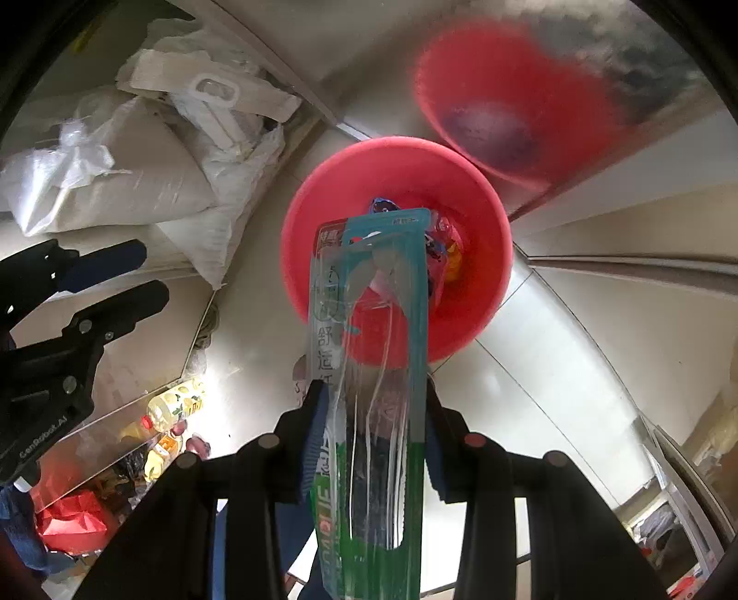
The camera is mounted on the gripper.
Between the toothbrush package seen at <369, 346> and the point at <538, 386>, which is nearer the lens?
the toothbrush package seen at <369, 346>

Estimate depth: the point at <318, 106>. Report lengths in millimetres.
roughly 278 millimetres

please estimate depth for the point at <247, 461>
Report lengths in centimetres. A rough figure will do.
roughly 7 centimetres

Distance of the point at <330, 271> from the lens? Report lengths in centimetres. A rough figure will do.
roughly 13 centimetres

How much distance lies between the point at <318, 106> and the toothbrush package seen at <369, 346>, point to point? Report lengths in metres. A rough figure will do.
roughly 0.33 metres

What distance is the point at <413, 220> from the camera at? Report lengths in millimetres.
roughly 120 millimetres

